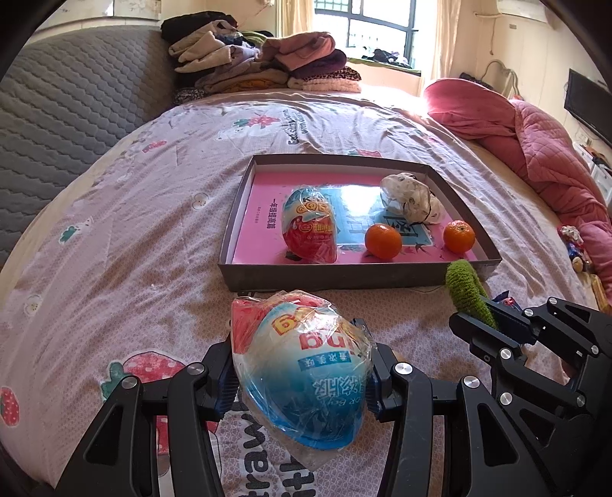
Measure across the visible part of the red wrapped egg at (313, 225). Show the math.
Physical span ~ 4.9 cm
Edge pixels: (281, 226), (335, 225)
Apparent span = sqrt((335 - 281)**2 + (226 - 225)**2) = 54 px
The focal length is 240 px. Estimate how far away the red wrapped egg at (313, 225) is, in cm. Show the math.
Depth = focal length * physical span / apparent span = 240 * 4.9 / 54 = 21.8 cm
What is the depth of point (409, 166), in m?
0.347
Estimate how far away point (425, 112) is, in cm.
69.7
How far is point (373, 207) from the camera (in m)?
0.295
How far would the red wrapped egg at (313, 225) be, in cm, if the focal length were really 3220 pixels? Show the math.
Depth = focal length * physical span / apparent span = 3220 * 4.9 / 54 = 292.2 cm
